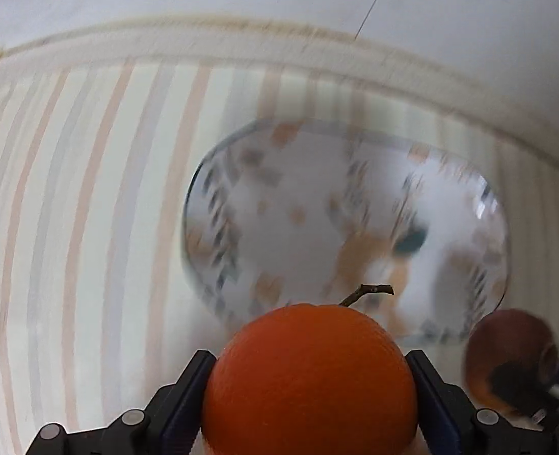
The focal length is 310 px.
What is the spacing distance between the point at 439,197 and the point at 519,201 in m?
0.140

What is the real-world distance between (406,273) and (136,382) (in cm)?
24.1

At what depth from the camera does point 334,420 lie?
6.8 cm

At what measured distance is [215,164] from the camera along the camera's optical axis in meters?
0.228

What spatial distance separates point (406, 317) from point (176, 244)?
0.193 metres

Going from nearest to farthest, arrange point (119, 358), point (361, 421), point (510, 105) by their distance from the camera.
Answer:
point (361, 421), point (119, 358), point (510, 105)

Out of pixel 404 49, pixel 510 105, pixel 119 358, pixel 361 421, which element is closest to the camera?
pixel 361 421

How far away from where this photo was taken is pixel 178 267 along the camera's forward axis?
233 mm

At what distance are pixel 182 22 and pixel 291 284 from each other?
9.95 inches

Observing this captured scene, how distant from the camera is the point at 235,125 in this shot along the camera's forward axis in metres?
0.266

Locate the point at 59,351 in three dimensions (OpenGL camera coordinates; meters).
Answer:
(-0.192, -0.096, -0.203)

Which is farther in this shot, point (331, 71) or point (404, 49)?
point (331, 71)

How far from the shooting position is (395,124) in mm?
288

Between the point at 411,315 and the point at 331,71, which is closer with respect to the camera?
the point at 411,315

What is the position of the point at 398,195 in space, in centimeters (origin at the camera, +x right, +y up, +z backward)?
(10.4, 3.0, -26.1)

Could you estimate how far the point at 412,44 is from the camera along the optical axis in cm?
23.4

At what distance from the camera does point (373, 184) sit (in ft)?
0.852

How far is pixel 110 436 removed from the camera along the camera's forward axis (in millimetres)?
58

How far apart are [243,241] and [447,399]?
185mm

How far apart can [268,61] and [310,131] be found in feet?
0.306

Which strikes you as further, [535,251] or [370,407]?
[535,251]

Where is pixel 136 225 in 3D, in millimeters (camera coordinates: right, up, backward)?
(-116, 4, -236)

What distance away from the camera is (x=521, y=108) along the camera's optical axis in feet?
0.872
